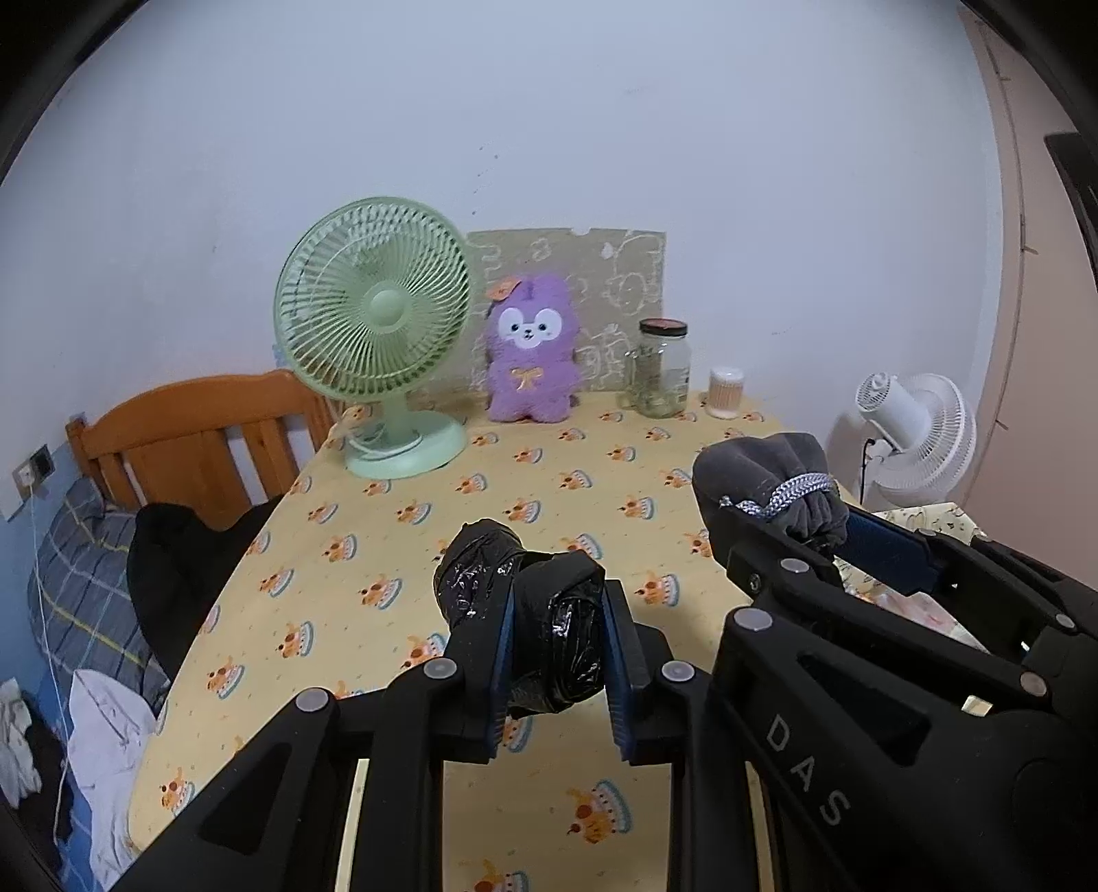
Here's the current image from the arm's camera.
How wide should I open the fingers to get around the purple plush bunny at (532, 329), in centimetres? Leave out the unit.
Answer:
12.4
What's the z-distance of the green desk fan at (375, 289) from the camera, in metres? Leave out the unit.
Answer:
0.343
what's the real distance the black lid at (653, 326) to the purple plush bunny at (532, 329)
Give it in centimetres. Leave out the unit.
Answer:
17.3
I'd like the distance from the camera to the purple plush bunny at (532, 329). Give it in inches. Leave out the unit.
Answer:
22.7
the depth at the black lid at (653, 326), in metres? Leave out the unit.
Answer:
0.563
